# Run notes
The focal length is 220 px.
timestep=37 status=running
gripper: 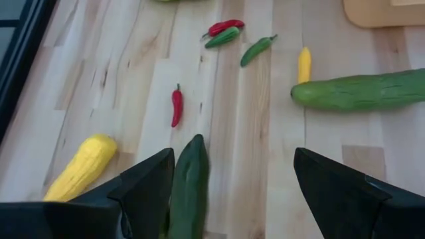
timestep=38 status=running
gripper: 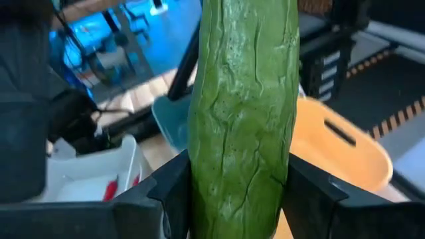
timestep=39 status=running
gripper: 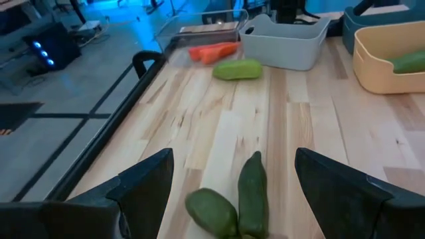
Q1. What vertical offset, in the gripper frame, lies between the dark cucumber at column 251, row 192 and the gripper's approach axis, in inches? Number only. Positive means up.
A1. -5.1

